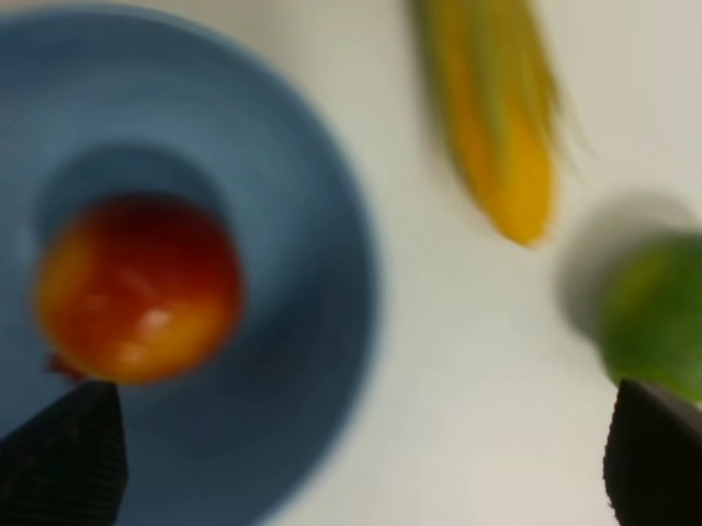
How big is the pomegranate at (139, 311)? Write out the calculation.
True size ~ 6.8 cm
Opposite edges: (139, 199), (139, 382)
Size in the image = 382 - 199 = 183 px
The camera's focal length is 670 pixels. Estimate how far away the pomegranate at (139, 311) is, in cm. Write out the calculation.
Distance from the camera = focal length * true size / size in the image = 670 * 6.8 / 183 = 24.9 cm
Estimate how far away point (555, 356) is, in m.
0.330
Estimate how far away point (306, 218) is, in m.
0.282
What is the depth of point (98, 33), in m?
0.225
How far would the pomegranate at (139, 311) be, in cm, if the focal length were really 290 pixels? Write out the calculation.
Distance from the camera = focal length * true size / size in the image = 290 * 6.8 / 183 = 10.8 cm
